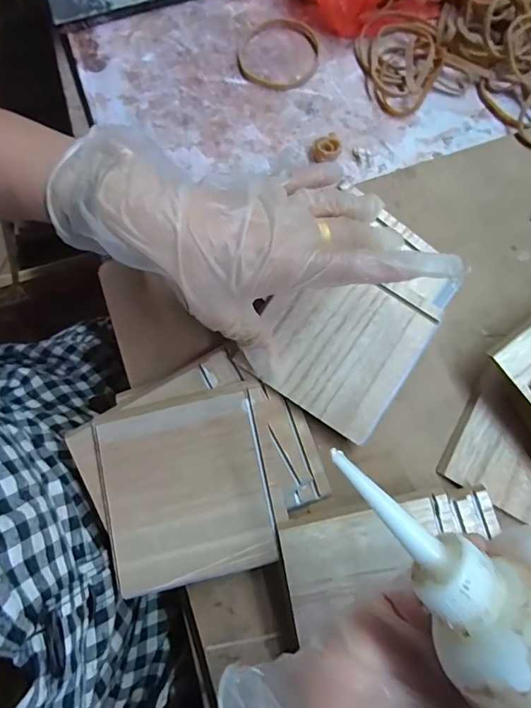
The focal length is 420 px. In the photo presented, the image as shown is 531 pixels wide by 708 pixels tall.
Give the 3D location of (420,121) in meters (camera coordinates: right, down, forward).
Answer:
(0.127, -0.191, 0.333)

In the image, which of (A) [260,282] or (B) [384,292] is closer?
(A) [260,282]

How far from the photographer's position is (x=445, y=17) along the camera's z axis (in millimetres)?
329

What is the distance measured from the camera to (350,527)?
10.80 inches

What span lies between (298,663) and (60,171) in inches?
10.34

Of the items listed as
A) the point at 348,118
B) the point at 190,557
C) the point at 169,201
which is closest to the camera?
the point at 169,201

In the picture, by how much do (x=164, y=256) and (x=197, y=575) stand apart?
0.194 meters

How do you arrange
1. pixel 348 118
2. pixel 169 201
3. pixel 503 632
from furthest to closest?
pixel 348 118, pixel 169 201, pixel 503 632

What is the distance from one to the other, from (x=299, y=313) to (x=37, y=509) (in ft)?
0.623

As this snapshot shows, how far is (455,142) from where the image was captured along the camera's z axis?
0.330 meters

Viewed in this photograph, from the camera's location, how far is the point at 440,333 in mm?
315

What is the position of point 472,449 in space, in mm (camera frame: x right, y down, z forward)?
(143, 64, 304)

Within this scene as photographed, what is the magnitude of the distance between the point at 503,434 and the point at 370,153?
0.232 meters

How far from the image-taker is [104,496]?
0.277 metres

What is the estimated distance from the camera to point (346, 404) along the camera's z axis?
0.956 ft

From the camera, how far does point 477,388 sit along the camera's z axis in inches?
12.18

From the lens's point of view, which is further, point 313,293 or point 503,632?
point 313,293

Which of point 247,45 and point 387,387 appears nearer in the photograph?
point 387,387

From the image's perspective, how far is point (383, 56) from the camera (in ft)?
1.085

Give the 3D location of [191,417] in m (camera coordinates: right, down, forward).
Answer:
(-0.049, 0.039, 0.280)

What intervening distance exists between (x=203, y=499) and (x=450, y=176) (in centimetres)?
29.8

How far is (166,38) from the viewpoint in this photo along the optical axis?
33.7 centimetres
